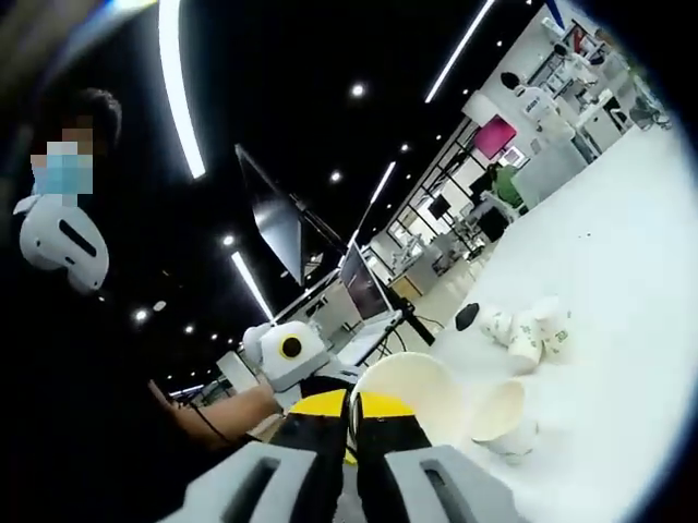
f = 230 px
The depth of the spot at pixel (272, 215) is 72.0 centimetres.
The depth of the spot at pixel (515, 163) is 208.4 centimetres.
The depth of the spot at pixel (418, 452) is 5.2 centimetres.
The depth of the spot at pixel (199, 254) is 263.9 centimetres.
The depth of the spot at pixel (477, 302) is 65.5 centimetres.
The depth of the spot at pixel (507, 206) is 175.6 centimetres.
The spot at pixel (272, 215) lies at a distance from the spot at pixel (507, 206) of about 212.1 centimetres.
